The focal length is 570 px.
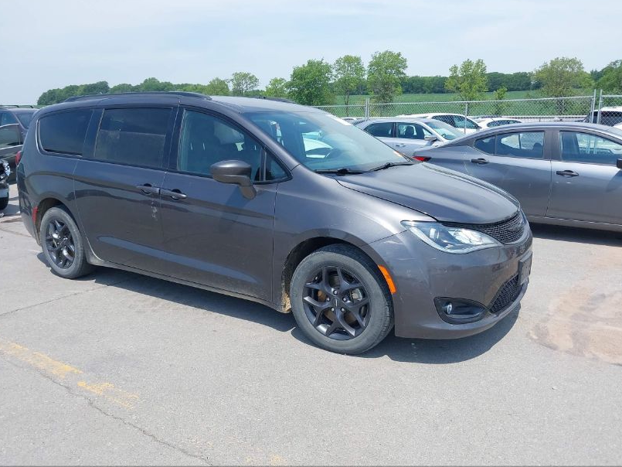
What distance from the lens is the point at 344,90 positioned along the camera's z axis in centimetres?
6908

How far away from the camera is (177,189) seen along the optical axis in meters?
4.64

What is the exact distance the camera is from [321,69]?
6981 centimetres

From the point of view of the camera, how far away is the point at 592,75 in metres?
61.8

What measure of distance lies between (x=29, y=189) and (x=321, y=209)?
3619 millimetres

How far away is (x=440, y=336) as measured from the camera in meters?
3.81

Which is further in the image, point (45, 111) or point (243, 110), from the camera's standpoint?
point (45, 111)

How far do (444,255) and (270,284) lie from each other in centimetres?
134

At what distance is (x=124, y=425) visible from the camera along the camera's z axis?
319cm

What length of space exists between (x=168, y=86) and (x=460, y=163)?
51.3ft

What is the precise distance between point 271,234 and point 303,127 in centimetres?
112

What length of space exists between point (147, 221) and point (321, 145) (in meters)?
1.63

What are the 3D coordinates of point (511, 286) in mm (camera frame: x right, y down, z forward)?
(1428, 378, 4078)

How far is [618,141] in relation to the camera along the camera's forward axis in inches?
274

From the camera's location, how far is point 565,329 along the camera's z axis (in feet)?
14.5

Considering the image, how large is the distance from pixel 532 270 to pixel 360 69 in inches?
2625

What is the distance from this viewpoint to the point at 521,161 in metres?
7.47

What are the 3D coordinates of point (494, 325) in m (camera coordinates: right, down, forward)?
(1.40, 0.70, 4.35)

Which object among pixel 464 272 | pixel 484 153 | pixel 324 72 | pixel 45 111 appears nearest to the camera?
pixel 464 272

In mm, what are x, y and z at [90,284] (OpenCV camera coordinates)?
(-2237, 520, 5737)

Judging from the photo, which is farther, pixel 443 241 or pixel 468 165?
pixel 468 165

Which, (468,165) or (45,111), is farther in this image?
(468,165)

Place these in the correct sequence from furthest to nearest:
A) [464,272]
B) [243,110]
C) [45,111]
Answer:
[45,111] > [243,110] > [464,272]
